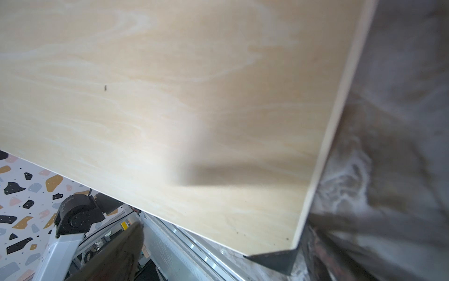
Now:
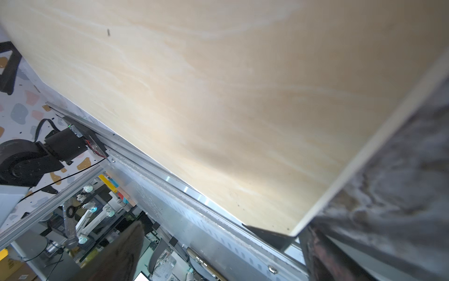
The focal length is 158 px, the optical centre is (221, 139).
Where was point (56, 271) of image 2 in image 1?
out of view
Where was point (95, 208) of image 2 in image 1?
hidden
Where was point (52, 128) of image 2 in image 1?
hidden
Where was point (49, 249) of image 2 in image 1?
out of view
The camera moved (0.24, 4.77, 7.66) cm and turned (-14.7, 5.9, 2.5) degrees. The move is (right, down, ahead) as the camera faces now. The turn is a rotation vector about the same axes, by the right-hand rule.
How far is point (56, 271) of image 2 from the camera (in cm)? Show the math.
Same point in image 1: out of view, so can't triangulate
Depth ≈ 68.5 cm
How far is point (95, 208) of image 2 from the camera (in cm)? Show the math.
Same point in image 1: hidden, so can't triangulate
Depth ≈ 112.7 cm
